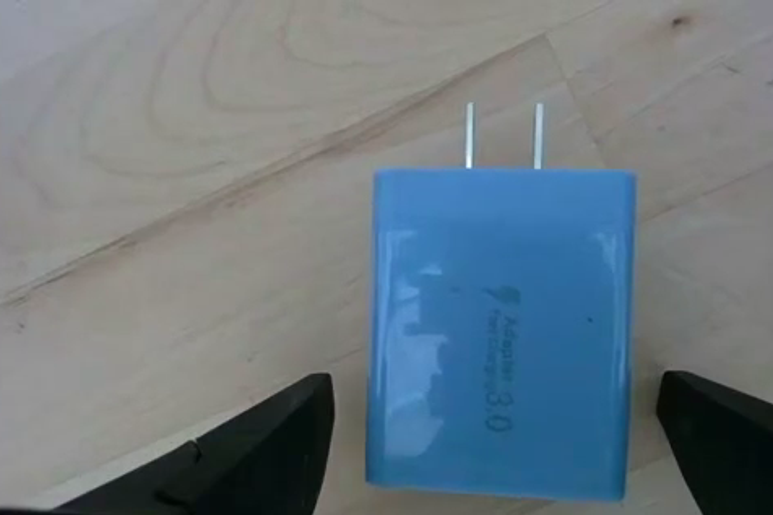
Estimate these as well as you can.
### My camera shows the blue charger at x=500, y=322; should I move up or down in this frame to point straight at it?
up

